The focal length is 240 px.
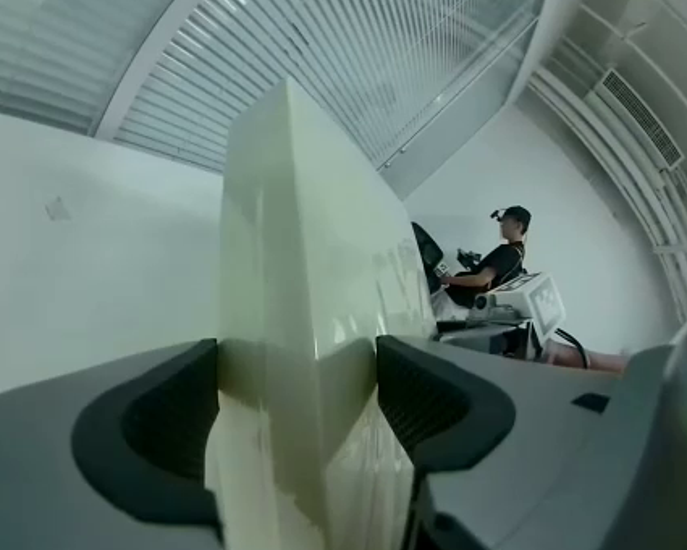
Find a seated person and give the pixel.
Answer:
(495, 264)

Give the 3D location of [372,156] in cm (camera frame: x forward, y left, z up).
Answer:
(101.0, -14.5, 52.2)

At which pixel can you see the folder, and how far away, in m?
(303,343), 0.078 m

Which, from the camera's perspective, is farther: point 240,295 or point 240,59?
point 240,59

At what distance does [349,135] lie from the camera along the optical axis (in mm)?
756

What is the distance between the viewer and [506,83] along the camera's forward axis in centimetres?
130.1

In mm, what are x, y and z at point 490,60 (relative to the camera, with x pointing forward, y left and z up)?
(860, -795, 991)

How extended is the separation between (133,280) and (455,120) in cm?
167.6

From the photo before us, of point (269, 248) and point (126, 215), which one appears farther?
point (126, 215)

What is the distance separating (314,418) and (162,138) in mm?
520

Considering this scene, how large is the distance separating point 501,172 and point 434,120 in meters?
1.308

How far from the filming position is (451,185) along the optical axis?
201.3 cm

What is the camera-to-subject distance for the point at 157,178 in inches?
11.32

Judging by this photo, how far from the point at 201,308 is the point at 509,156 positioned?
2561mm

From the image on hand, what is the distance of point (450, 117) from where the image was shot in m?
1.169

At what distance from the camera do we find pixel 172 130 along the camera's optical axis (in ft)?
1.098

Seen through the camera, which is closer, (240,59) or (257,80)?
(240,59)

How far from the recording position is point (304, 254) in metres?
0.082

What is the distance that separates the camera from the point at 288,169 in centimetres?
8.9
